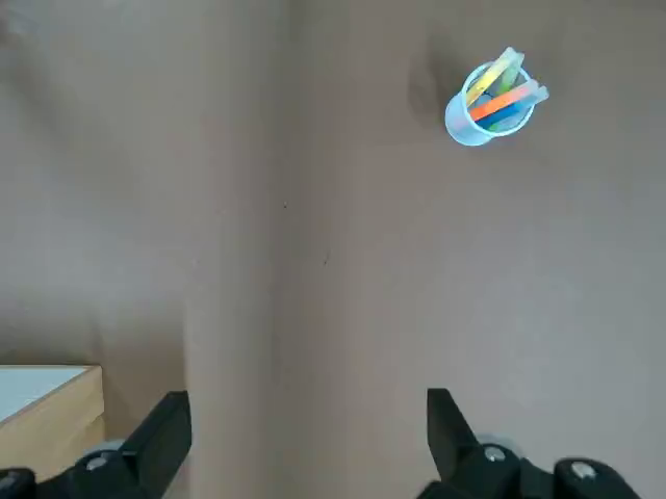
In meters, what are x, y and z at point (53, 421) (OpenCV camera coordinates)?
(-0.370, 0.225, 0.527)

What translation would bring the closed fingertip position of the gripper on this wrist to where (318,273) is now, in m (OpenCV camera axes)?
(-0.015, -0.020, 0.454)

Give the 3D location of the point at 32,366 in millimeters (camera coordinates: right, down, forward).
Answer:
(-472, 181, 626)

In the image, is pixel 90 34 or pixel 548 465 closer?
pixel 90 34

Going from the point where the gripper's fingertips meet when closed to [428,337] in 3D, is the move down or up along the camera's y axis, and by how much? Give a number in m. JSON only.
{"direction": "down", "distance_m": 0.077}

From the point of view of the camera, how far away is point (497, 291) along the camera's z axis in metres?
0.609

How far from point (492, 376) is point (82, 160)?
706 mm

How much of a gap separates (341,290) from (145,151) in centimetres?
36.1

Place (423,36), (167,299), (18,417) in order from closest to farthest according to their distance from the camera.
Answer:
(18,417)
(423,36)
(167,299)

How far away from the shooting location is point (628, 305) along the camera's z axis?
1.992 feet

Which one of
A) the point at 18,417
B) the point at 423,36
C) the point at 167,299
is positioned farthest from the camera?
the point at 167,299

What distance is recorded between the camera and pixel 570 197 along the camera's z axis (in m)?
0.594

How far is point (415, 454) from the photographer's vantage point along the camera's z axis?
63.3 centimetres

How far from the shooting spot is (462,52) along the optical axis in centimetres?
57.8

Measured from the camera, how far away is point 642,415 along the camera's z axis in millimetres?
622

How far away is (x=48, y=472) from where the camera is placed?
0.518 metres

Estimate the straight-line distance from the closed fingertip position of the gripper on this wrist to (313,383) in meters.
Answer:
0.494

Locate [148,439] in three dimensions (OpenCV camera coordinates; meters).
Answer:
(-0.050, 0.051, 0.108)

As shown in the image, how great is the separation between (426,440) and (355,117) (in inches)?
20.01

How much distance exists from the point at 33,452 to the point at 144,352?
0.576ft

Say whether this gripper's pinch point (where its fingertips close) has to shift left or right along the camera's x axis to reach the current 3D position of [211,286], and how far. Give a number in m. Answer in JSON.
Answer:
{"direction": "left", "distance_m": 0.178}

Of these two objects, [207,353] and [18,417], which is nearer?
[18,417]

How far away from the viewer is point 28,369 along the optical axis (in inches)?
24.03

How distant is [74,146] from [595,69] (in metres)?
0.775

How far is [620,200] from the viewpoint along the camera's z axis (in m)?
0.593

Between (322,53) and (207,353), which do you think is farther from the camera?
(207,353)

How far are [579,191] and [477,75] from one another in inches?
9.75
